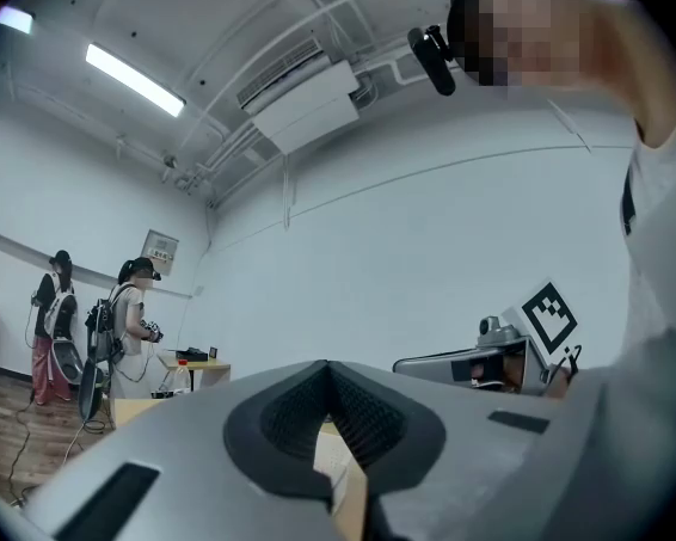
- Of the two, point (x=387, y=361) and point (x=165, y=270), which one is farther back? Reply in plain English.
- Point (x=165, y=270), by depth.
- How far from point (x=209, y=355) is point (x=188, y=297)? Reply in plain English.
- The distance is about 3 feet.
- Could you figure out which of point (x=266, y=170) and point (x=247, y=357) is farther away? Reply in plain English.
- Point (x=266, y=170), by depth.
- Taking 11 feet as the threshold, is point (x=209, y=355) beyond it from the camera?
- nope
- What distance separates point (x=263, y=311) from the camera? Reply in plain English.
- Roughly 5 feet from the viewpoint.
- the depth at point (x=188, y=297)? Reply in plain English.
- I'd estimate 7 feet.
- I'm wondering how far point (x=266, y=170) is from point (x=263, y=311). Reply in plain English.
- About 6 feet, straight-line.
